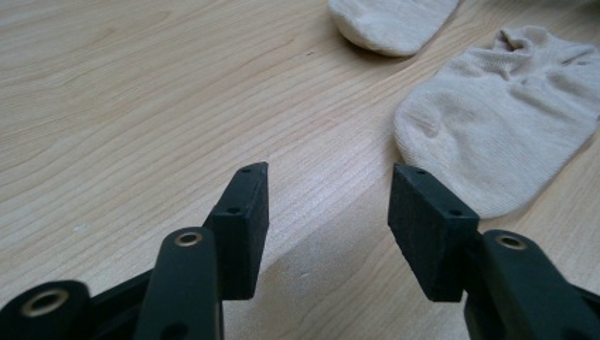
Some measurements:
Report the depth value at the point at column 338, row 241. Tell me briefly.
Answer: 12.5cm, roughly.
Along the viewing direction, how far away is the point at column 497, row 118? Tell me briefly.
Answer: 15.9cm from the camera.
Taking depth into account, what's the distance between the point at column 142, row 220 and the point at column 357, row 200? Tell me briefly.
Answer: 9.3cm
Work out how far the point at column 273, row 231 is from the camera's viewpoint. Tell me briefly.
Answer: Maybe 12.8cm.
